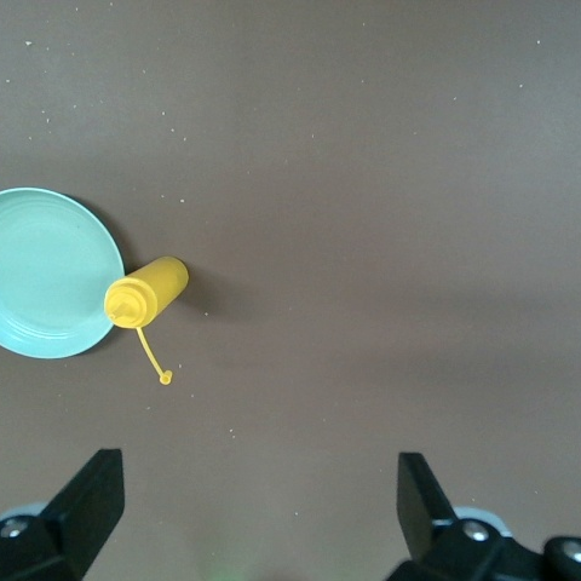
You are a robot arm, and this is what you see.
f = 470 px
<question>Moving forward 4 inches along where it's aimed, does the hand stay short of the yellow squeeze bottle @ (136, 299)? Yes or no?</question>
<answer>yes</answer>
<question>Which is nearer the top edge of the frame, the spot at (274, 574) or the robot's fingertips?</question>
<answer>the robot's fingertips</answer>
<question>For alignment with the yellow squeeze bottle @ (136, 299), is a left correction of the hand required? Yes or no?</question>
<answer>yes</answer>
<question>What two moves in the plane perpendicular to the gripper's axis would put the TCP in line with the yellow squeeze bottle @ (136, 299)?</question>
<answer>left 5.0 inches; up 1.0 inches</answer>
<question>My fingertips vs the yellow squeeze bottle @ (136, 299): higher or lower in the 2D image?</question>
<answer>lower</answer>
